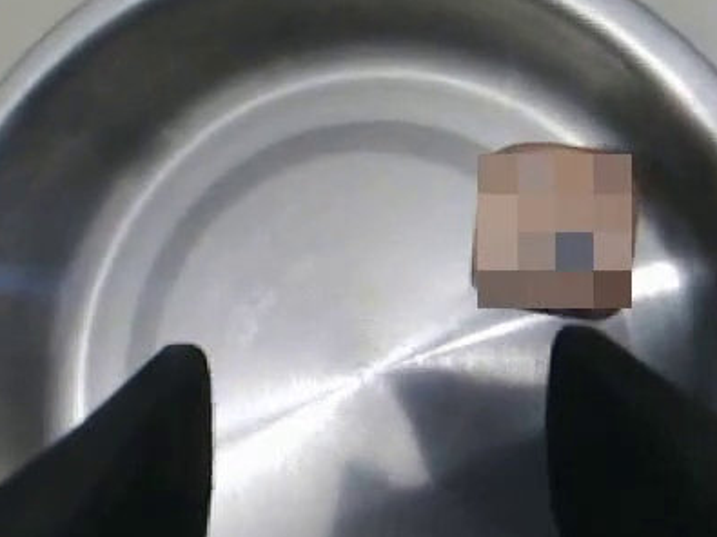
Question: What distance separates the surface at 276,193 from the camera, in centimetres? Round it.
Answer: 21 centimetres

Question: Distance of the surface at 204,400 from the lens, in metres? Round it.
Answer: 0.11 metres

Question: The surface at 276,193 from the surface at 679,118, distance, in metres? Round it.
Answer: 0.09 metres

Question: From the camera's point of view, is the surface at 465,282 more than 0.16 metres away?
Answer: yes

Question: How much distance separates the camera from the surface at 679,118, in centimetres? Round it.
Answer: 16 centimetres

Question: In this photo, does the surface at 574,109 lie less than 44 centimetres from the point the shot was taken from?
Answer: yes

